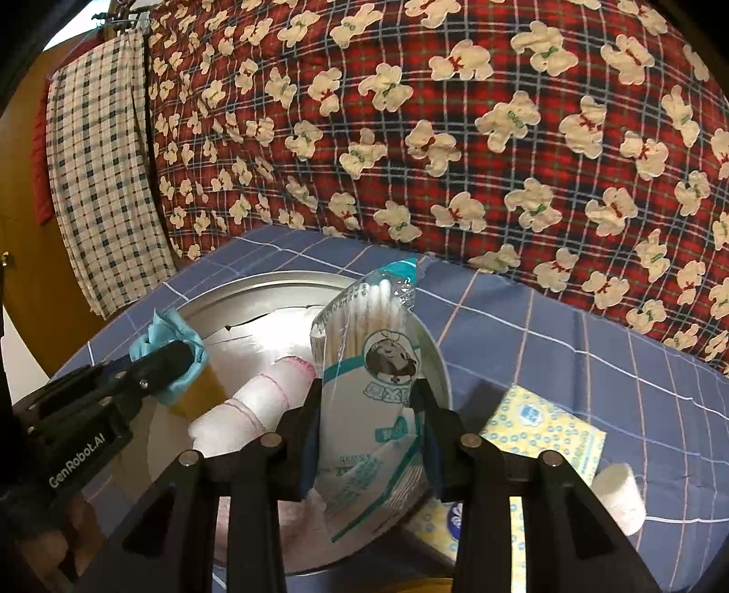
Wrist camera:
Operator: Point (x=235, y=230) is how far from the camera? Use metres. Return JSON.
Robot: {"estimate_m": 0.648}
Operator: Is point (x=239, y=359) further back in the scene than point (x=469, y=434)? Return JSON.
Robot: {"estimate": true}
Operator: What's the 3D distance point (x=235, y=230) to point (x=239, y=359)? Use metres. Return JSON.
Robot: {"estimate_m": 0.514}
